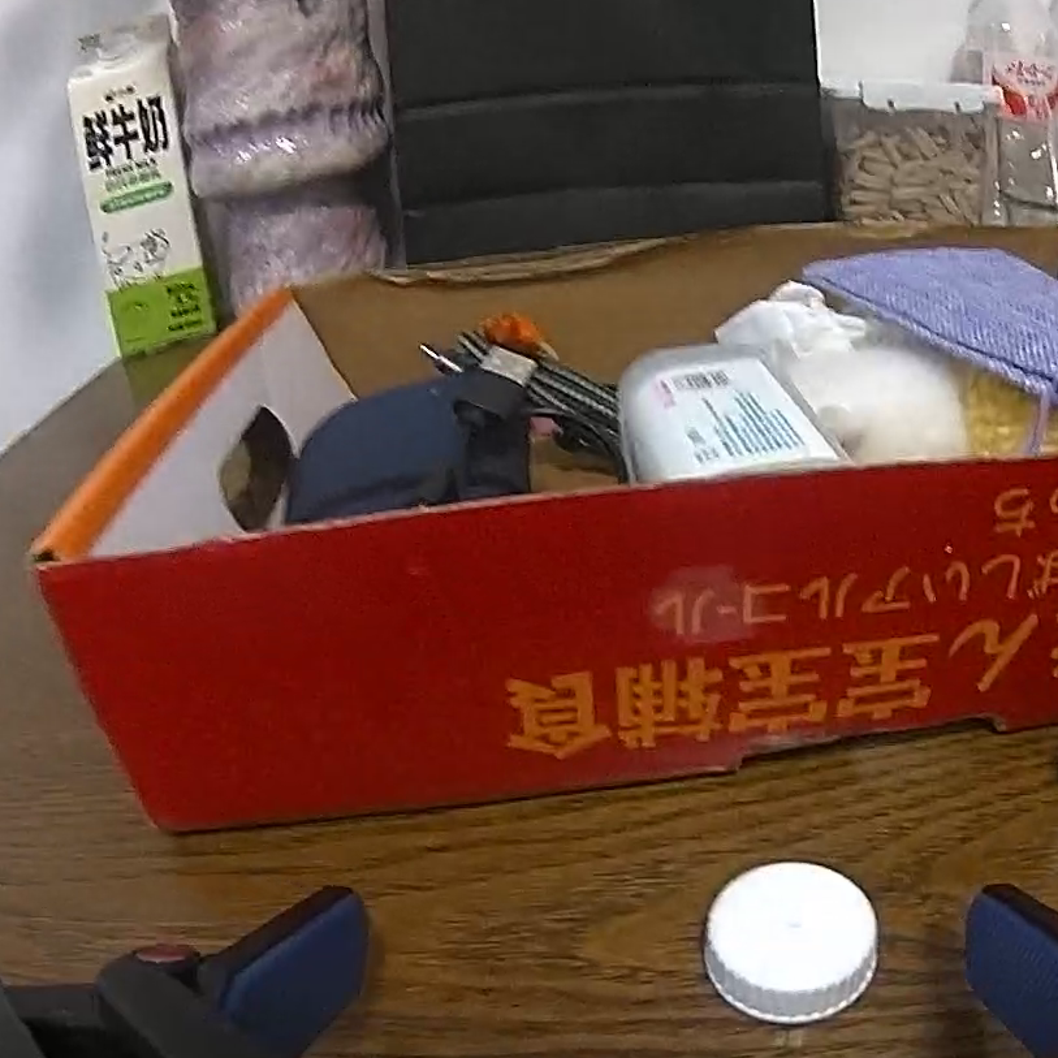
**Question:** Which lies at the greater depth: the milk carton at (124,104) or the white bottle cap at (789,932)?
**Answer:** The milk carton

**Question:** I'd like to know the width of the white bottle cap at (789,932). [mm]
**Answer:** 29 mm

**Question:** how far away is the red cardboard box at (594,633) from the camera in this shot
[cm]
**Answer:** 18 cm

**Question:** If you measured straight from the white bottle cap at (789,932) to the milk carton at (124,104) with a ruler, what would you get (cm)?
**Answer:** 64 cm

